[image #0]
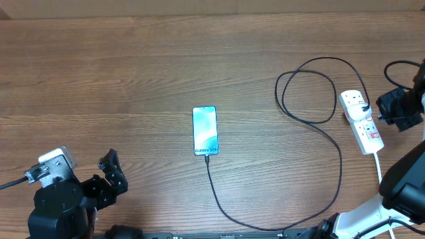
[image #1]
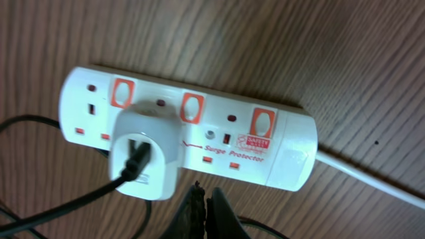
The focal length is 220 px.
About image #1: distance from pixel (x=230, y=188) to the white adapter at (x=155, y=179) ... 0.093 m.
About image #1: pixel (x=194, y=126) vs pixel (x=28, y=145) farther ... Pixel (x=28, y=145).
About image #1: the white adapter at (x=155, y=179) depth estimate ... 0.146 m.
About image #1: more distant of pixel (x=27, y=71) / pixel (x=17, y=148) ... Pixel (x=17, y=148).
